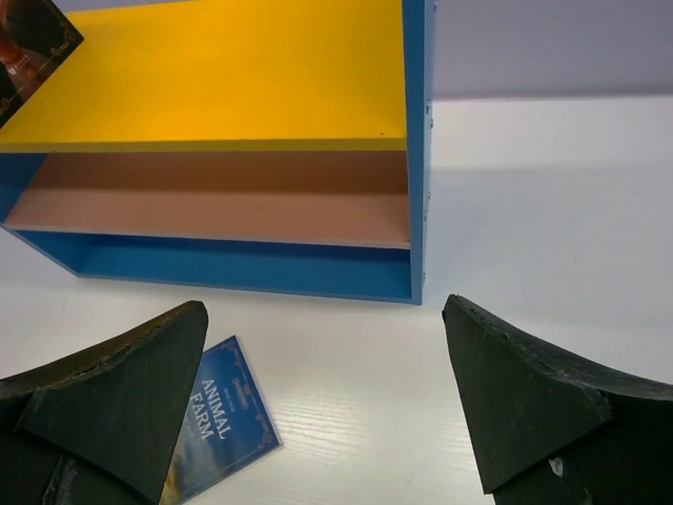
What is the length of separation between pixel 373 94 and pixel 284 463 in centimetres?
37.0

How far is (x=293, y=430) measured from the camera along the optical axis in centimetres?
45.0

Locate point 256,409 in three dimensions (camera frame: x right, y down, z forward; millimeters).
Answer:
(-92, 171, 460)

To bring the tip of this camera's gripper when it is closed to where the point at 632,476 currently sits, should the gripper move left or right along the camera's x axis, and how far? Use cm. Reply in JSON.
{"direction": "right", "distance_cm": 4.7}

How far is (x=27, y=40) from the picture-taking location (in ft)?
1.259

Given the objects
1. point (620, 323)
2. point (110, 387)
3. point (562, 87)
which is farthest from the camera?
point (562, 87)

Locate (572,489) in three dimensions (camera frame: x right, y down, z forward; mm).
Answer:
(41, 41, 72)

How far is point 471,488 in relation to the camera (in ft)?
1.297

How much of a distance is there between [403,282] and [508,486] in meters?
0.415

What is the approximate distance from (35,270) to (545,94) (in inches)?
32.84

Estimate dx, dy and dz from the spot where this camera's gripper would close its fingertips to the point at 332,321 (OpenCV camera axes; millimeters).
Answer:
(-2, 61, 360)

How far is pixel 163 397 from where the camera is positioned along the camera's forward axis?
0.369ft

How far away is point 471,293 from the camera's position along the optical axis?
498 millimetres

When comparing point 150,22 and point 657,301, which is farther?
point 657,301

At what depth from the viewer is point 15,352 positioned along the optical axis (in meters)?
0.558

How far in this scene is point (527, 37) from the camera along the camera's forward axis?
22.51 inches

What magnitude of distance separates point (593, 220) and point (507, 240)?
0.366ft

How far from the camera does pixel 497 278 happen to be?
0.502 m

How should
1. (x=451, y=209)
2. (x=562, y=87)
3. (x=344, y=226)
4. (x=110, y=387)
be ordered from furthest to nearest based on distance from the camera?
(x=562, y=87), (x=451, y=209), (x=344, y=226), (x=110, y=387)

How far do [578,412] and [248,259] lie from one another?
1.729ft

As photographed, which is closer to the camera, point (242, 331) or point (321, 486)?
point (321, 486)

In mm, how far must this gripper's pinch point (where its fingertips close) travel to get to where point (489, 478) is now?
72

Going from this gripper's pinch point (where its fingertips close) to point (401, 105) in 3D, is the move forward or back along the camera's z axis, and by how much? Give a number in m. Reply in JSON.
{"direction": "forward", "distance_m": 0.145}

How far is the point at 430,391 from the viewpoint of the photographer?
448 millimetres

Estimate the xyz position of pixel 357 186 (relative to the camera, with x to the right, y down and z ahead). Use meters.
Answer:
(0.019, -0.071, 0.426)

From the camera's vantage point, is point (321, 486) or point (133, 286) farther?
point (133, 286)

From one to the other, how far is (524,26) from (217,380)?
61.0 cm
